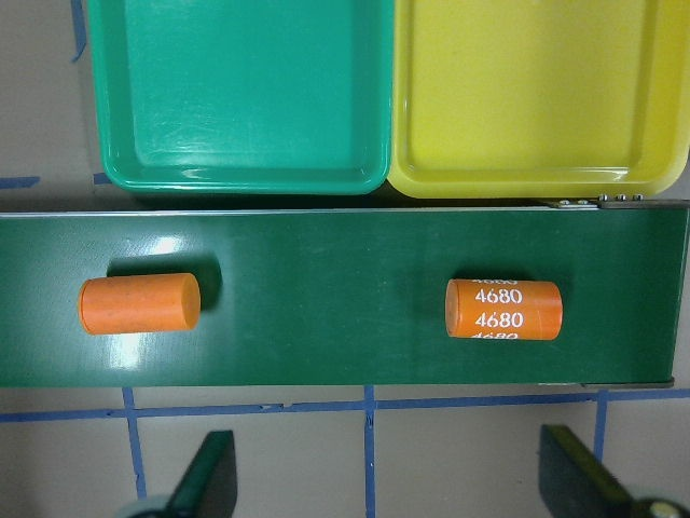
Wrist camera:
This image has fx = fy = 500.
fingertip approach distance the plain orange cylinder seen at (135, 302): 228 mm
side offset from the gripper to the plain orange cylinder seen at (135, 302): left by 176 mm
